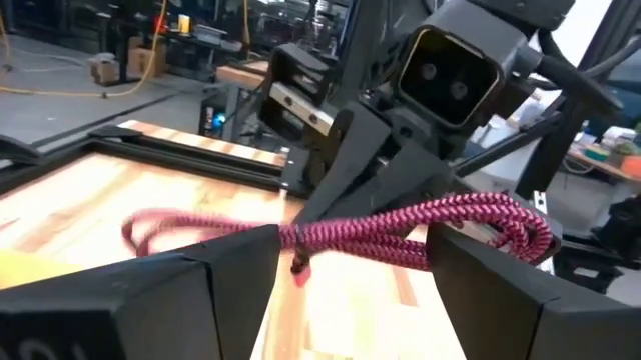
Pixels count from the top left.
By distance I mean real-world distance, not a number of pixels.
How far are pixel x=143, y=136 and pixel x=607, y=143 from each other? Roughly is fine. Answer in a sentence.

The vector from pixel x=143, y=136 to pixel x=607, y=143 has a length of 12 feet.

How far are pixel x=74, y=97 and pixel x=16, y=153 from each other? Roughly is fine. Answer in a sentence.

The vector from pixel x=74, y=97 to pixel x=16, y=153 has a length of 12 feet.

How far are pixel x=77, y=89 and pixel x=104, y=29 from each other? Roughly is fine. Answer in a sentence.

The vector from pixel x=77, y=89 to pixel x=104, y=29 has a length of 3 feet.

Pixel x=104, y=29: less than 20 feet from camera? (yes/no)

Yes.

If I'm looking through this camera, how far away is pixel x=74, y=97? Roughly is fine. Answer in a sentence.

Looking through the camera, pixel x=74, y=97 is about 10 feet away.

